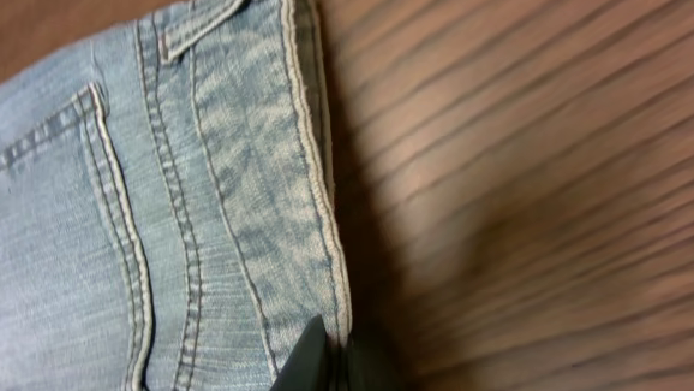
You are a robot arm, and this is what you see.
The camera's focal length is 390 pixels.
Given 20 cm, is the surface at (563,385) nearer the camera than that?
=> Yes.
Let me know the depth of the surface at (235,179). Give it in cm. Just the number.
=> 15.5
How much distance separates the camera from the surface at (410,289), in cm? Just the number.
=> 13.6
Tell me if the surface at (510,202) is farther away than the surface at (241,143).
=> No.
